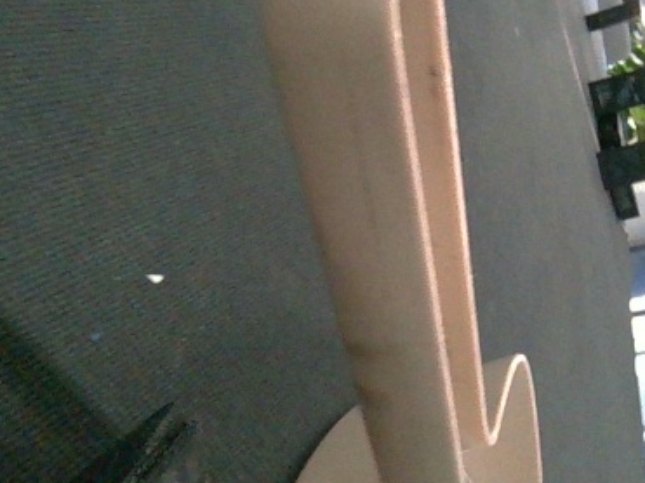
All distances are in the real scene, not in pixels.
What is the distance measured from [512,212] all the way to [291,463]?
0.383m

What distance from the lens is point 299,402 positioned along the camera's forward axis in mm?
226

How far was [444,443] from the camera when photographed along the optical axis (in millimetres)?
113

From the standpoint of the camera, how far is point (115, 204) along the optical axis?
6.91 inches

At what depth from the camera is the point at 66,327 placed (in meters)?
0.155

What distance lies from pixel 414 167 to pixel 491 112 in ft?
1.654

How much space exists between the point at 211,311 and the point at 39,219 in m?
0.056

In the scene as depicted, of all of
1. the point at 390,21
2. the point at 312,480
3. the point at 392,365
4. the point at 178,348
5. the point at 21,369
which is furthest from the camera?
the point at 312,480

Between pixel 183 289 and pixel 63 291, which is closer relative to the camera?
pixel 63 291

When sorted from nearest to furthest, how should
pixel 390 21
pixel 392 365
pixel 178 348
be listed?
pixel 390 21
pixel 392 365
pixel 178 348

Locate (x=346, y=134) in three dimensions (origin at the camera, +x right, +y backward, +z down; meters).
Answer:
(0.003, -0.082, -0.012)

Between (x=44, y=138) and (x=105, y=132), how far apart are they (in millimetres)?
18

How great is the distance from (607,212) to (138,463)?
1.195m

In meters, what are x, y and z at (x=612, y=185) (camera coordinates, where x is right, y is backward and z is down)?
(0.539, -1.238, -0.107)

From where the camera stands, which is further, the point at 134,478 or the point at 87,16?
the point at 87,16

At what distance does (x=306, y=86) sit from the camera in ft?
0.264

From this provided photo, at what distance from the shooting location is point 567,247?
0.741 metres

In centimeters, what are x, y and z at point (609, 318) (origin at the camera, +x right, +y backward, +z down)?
(38.3, -88.7, 10.3)

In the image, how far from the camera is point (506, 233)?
1.695ft

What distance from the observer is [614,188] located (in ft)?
4.176

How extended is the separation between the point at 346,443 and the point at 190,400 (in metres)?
0.063

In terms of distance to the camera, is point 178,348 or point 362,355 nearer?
point 362,355

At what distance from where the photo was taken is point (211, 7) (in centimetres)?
23.3
